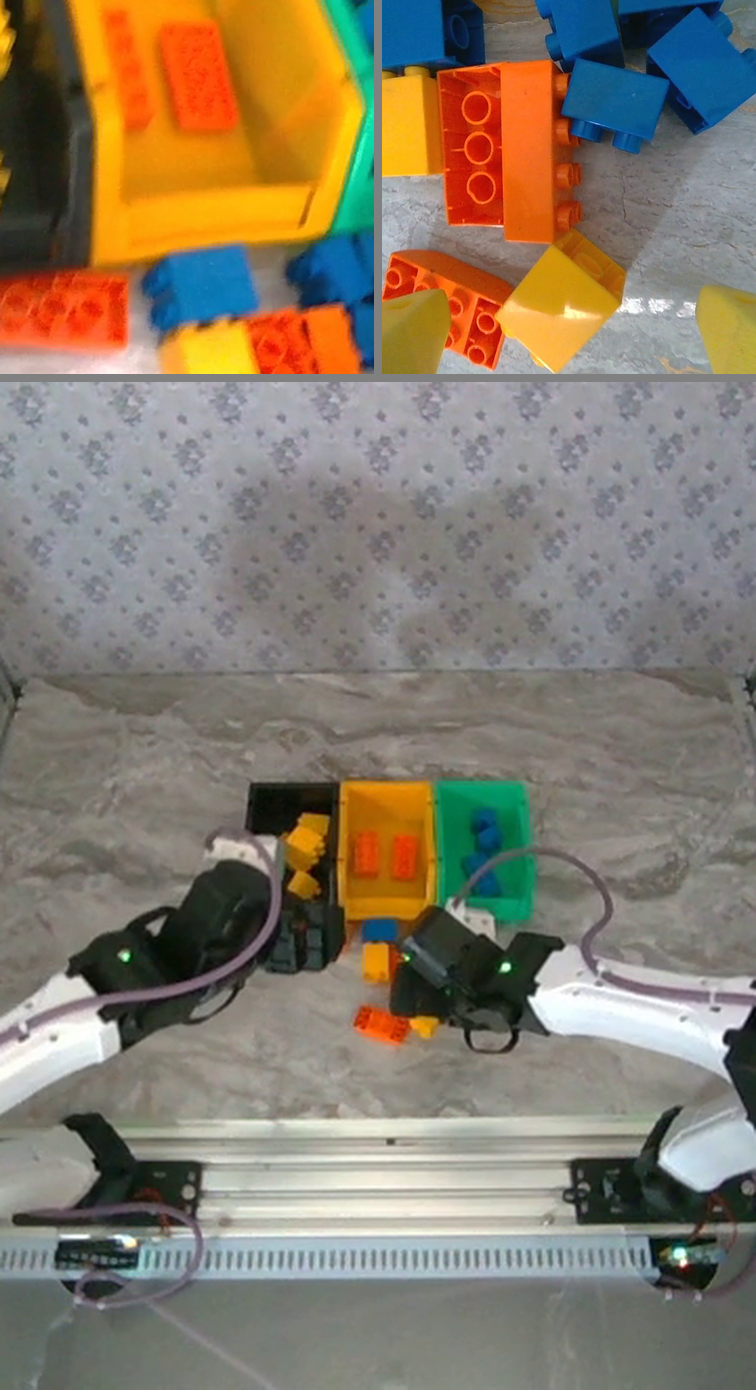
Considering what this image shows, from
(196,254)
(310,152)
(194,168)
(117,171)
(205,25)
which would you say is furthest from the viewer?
(205,25)

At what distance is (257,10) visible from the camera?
32.5cm

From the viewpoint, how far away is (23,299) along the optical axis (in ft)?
0.808

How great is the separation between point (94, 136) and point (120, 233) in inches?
1.79

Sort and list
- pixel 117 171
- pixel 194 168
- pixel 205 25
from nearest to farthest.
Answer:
pixel 117 171, pixel 194 168, pixel 205 25

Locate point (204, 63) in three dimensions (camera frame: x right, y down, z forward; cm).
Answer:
(0.9, -6.7, 33.9)

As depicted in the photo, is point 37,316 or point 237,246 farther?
point 237,246

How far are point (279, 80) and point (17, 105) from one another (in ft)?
0.432

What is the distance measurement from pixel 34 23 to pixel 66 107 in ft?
0.188

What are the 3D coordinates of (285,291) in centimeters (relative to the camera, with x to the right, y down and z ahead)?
(5.0, 5.4, 31.5)

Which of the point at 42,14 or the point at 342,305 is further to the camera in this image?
the point at 342,305

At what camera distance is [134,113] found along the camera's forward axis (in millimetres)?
301

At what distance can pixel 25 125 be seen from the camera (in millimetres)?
297

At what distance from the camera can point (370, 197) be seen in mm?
302

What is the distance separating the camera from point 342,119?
0.274 meters

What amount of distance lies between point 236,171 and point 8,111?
4.84 inches

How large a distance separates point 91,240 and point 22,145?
0.247 ft

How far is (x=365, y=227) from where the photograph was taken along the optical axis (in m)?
0.310

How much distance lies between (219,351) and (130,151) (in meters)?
0.113

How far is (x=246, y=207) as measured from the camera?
27.6 centimetres

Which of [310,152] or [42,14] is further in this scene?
[310,152]

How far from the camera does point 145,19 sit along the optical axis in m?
0.351

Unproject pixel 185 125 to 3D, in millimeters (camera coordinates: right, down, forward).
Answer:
(-1, -32, 319)
